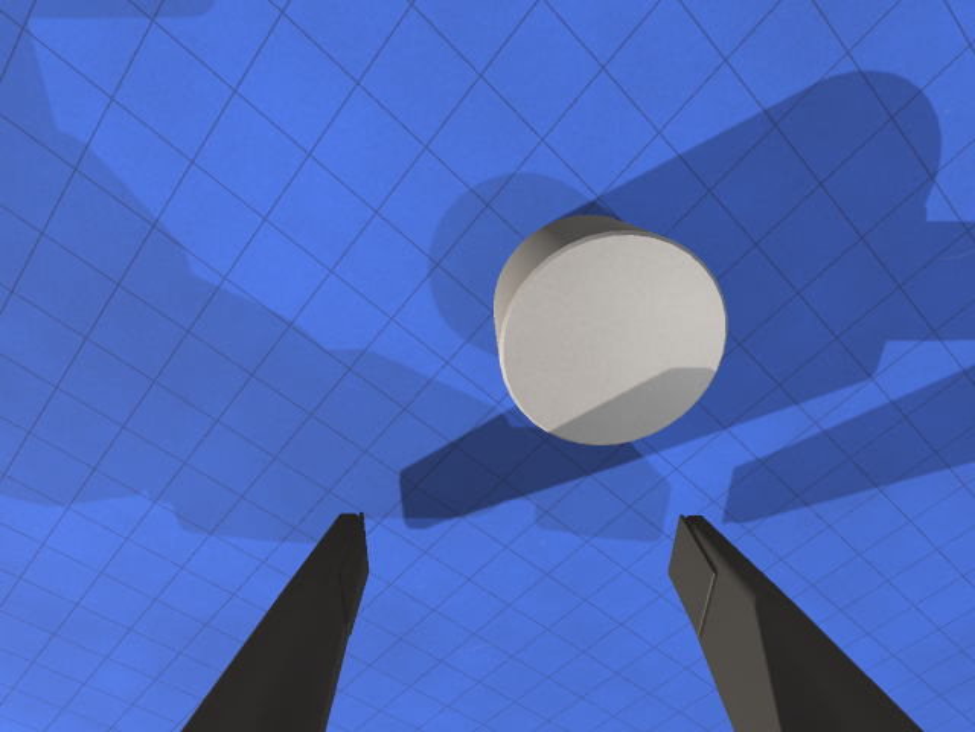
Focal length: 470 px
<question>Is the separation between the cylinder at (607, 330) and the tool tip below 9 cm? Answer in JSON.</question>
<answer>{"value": true}</answer>
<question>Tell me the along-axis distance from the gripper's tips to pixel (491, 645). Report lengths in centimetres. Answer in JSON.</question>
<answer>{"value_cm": 0.9}</answer>
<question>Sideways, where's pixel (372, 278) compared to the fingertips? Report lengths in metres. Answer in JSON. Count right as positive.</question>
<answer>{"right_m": -0.031}</answer>
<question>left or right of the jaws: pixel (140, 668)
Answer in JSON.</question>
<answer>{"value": "left"}</answer>
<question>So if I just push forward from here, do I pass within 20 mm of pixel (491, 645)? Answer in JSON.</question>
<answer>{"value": false}</answer>
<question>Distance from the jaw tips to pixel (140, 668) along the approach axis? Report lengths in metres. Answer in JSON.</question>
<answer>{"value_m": 0.007}</answer>
